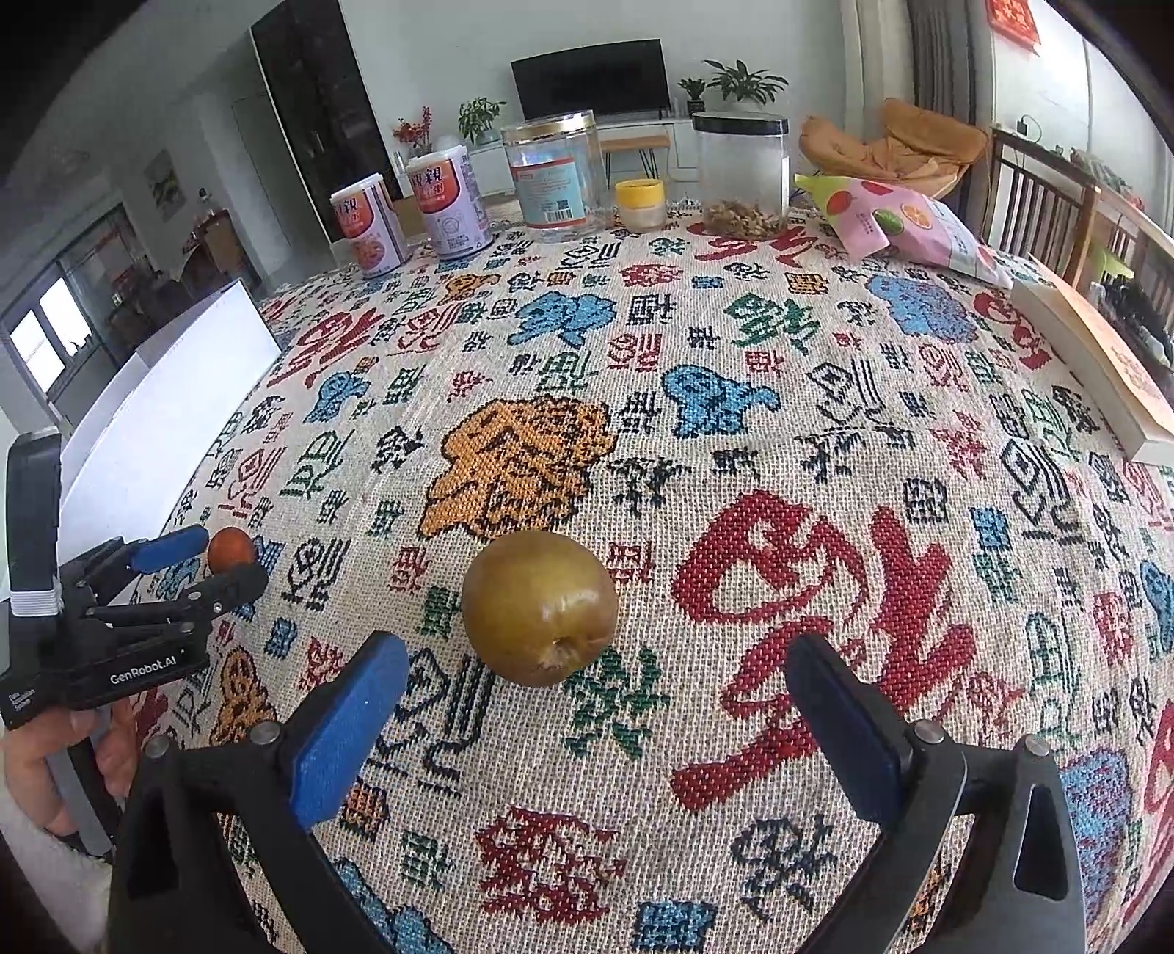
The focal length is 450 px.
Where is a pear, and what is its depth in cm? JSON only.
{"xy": [540, 607], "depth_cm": 11.9}
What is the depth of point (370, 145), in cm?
201.7
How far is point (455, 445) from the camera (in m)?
0.23
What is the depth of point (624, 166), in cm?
197.9
